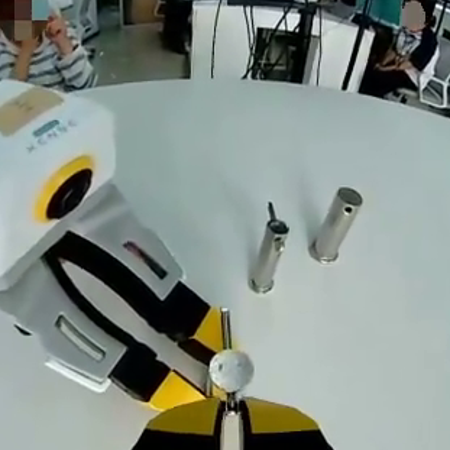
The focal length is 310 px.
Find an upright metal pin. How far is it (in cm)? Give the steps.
Pixel: (233, 371)
Edge pixels: (213, 358), (252, 365)
Span in the image = sqrt((252 - 213)**2 + (365 - 358)**2) = 40 px
True span ~ 1.7 cm
Depth = focal length * true span / span in the image = 310 * 1.7 / 40 = 13.2 cm
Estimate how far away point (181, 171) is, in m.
0.296
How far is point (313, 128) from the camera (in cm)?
37.1
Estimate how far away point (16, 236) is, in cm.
8.3
